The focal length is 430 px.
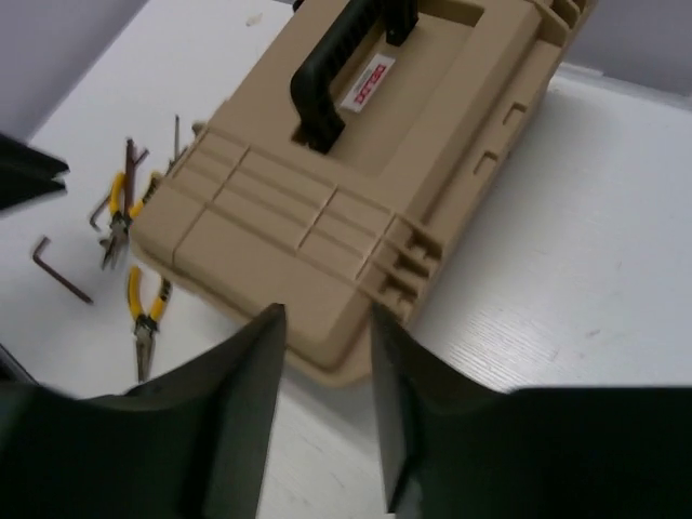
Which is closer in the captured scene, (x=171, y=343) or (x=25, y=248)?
(x=171, y=343)

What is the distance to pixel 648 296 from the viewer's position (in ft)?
1.386

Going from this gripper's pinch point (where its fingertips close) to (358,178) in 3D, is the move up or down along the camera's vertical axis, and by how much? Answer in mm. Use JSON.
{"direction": "up", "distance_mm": 78}

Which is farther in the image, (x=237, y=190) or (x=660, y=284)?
(x=660, y=284)

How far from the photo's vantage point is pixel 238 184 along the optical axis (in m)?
0.323

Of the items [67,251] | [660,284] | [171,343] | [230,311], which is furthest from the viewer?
[67,251]

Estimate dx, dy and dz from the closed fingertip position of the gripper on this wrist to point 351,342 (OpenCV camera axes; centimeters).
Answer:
(1.0, 3.4, 13.4)

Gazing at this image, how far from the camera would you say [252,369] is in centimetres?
9.5

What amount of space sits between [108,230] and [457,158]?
21.61 inches

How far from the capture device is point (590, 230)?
0.459 m

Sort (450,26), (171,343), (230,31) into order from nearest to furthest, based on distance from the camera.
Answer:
(450,26) → (171,343) → (230,31)

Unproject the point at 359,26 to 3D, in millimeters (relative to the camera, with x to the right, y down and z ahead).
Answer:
(9, -169, 297)

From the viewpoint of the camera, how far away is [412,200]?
0.935ft

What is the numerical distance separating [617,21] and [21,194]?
0.665 m

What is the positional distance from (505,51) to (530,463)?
0.341m

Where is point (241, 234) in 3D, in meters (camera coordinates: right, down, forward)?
(-0.076, -0.023, 0.309)

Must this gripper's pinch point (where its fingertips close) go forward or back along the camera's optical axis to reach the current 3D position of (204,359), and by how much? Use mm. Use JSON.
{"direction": "back", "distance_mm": 57}

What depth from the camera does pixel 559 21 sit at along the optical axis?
31.7 centimetres

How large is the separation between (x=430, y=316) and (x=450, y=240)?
191 mm

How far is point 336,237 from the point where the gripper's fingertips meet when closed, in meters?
0.143

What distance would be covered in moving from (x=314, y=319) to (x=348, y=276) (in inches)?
1.41

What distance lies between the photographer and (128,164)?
2.196ft

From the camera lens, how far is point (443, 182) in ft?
1.000

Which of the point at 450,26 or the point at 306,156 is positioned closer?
the point at 306,156

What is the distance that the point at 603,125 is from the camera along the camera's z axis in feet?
1.636

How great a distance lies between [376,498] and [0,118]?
2.823 ft

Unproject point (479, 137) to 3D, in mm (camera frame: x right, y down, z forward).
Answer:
(100, -96, 318)
